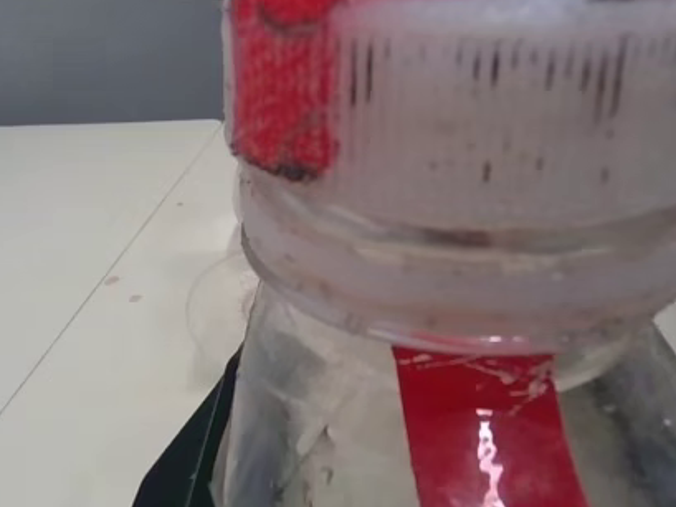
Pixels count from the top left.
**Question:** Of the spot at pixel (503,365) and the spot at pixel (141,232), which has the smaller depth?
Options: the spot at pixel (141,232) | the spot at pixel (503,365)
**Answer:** the spot at pixel (503,365)

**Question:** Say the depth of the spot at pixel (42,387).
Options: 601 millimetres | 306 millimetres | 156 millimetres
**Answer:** 306 millimetres

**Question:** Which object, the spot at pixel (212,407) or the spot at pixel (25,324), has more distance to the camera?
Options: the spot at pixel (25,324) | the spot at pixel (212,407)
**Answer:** the spot at pixel (25,324)

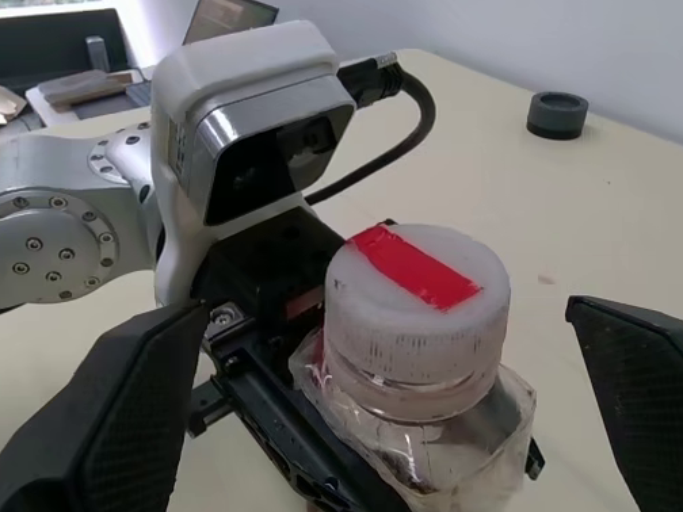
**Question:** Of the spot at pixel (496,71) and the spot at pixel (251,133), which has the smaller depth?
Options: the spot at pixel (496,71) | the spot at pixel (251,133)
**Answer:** the spot at pixel (251,133)

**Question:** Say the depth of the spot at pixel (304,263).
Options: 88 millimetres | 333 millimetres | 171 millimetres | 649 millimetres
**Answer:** 171 millimetres

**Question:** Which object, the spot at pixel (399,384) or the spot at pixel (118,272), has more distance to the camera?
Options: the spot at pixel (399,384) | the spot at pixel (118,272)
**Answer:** the spot at pixel (118,272)

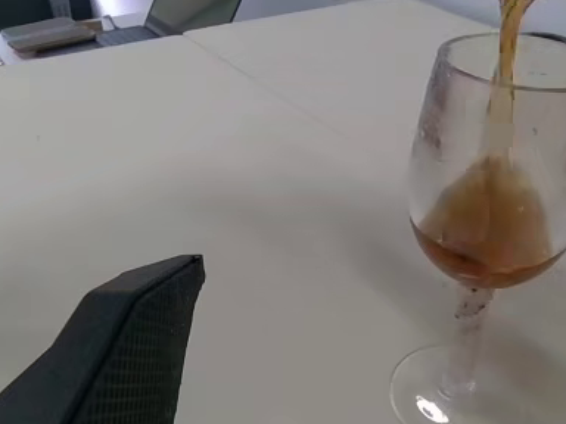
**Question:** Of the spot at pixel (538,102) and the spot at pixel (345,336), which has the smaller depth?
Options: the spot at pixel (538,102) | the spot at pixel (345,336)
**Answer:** the spot at pixel (538,102)

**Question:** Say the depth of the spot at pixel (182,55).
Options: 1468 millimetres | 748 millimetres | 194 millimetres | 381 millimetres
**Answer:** 748 millimetres

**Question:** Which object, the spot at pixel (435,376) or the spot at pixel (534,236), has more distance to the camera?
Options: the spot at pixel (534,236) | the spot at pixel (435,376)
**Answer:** the spot at pixel (435,376)

